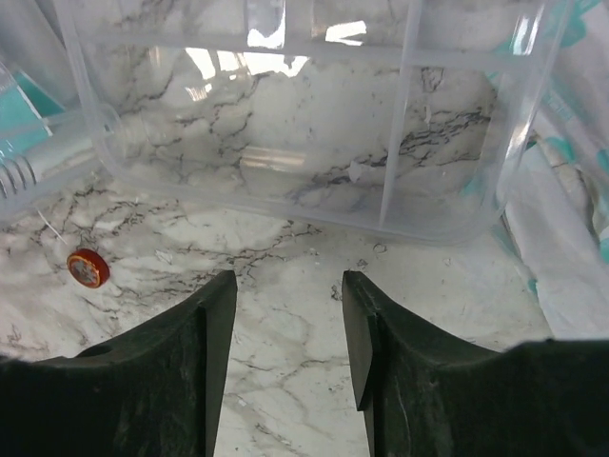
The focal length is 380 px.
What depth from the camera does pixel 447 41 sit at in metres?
0.12

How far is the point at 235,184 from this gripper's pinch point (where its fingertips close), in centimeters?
5.2

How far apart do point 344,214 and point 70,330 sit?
245 mm

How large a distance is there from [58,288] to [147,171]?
141 mm

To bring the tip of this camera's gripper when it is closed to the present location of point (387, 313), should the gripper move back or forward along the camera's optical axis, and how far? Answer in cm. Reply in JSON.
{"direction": "back", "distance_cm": 5.3}

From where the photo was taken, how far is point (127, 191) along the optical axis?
7.64 inches

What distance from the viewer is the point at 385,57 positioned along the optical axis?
12.7cm

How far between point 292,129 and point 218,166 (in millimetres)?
41

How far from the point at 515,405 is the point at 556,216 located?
0.12 metres

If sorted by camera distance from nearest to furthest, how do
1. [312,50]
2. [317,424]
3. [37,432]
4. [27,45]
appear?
[37,432] → [312,50] → [27,45] → [317,424]

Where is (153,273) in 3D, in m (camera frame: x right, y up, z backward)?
(-0.090, -0.026, -0.220)

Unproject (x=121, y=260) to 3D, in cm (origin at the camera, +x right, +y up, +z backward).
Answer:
(-11.1, -1.8, -22.3)

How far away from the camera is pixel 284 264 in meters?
0.19

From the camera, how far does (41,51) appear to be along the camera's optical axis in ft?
0.52

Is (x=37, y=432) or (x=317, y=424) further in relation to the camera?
(x=317, y=424)

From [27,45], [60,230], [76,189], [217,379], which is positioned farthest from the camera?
[60,230]

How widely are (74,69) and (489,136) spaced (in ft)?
0.57

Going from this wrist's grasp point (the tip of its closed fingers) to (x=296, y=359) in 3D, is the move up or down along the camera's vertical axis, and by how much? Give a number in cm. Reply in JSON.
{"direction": "down", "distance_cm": 5.8}

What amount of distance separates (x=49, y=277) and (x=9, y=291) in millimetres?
58

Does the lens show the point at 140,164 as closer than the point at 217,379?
No

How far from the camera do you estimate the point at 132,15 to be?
0.15 metres

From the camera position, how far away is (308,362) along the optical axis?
219 millimetres

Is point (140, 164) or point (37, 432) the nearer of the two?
point (37, 432)

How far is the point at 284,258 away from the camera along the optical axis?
0.18 meters

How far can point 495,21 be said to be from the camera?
0.11 m

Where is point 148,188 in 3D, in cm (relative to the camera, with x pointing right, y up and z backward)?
(-7.9, 2.1, -18.8)

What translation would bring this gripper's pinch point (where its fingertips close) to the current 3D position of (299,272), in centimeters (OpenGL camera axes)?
(0.3, -0.3, -3.8)
